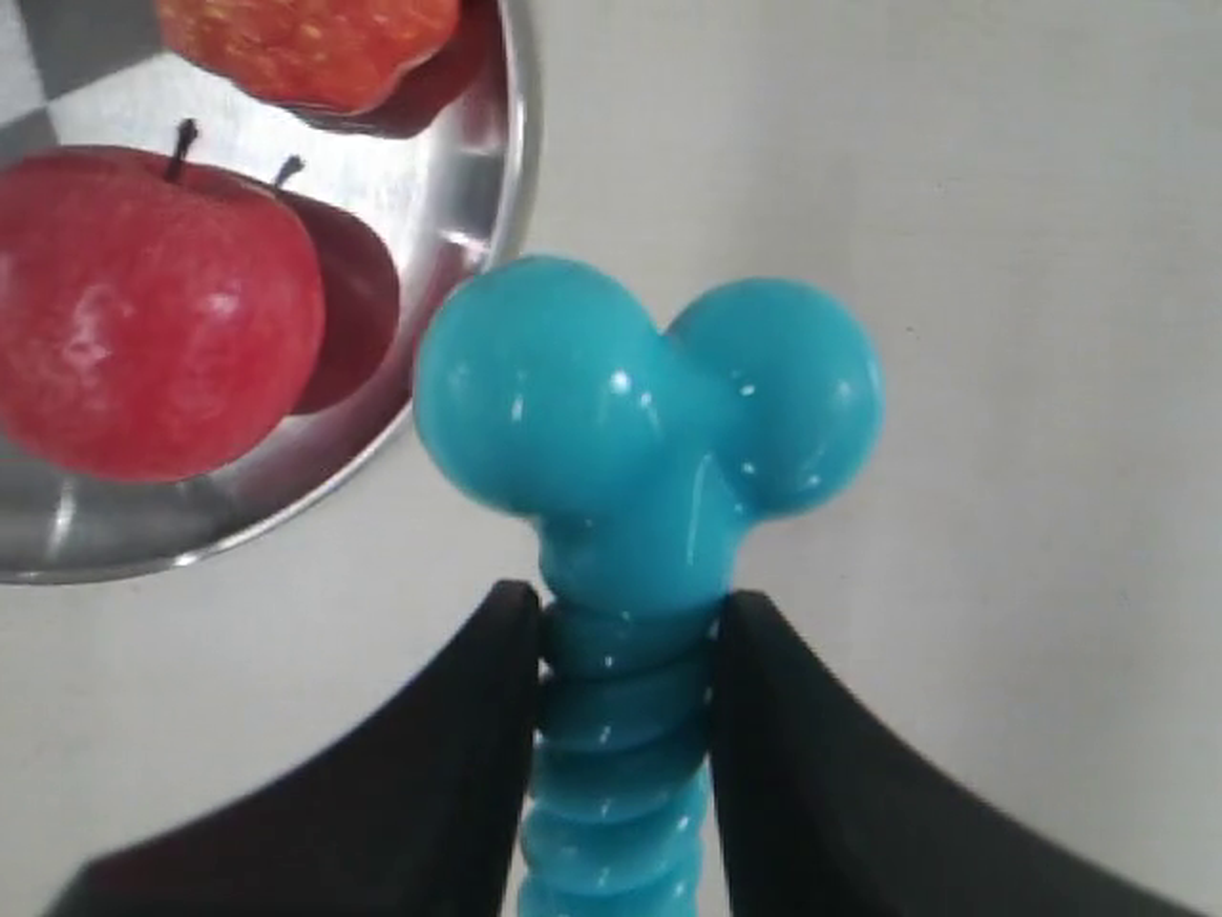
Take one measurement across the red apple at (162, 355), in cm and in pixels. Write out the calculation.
Physical size: about 7.5 cm
Opposite edges: (162, 157), (162, 480)
Apparent size = 480 - 157 = 323 px
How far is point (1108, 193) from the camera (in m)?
0.276
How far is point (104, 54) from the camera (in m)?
0.260
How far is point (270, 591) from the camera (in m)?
0.283
